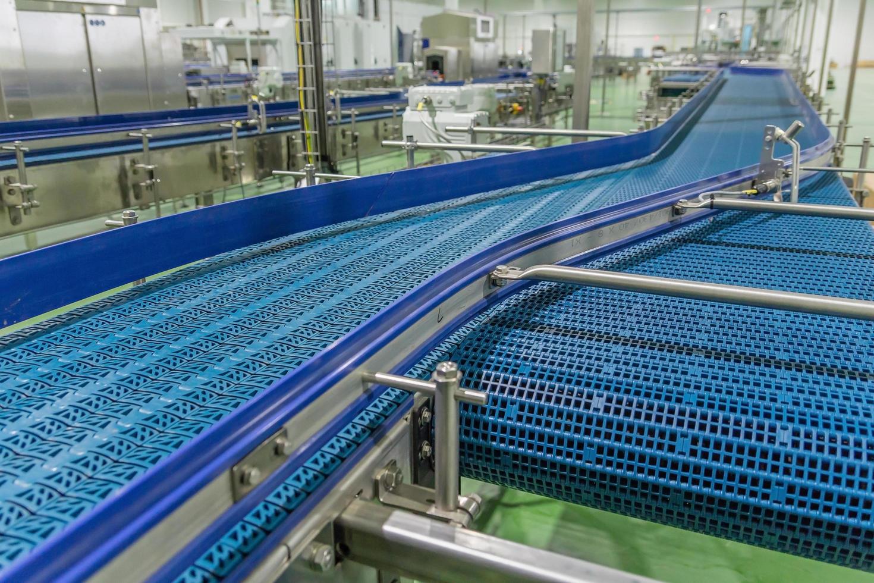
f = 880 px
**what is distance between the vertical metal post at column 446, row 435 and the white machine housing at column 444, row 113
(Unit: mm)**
roughly 2546 mm

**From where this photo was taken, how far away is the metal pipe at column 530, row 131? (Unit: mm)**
roughly 2725 mm

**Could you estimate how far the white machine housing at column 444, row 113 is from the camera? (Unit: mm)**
roughly 3404 mm

